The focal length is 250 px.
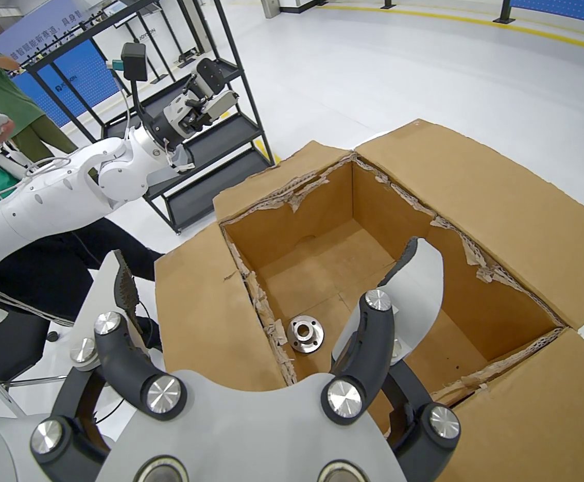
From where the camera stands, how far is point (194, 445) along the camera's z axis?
57mm

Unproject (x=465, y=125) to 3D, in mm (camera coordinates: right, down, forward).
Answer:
(1029, -679, 1495)

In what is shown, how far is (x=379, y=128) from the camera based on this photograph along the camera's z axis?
5.536ft

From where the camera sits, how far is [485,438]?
19.0 centimetres

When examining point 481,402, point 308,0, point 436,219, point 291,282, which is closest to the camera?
point 481,402

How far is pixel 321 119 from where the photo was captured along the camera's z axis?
6.319ft

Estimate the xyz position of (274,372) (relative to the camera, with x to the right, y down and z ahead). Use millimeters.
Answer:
(-19, 125, 236)

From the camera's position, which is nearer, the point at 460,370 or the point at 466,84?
the point at 460,370

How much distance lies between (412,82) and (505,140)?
0.866 m

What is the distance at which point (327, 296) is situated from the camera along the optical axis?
1.391ft

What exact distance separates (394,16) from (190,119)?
3487 millimetres

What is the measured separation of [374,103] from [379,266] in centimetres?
184.4

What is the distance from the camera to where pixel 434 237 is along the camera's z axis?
0.303 meters

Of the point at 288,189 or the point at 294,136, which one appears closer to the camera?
the point at 288,189

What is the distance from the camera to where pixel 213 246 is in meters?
0.338

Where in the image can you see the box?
[488, 195]

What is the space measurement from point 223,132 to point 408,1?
9.646 ft

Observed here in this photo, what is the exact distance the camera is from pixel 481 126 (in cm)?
145.5
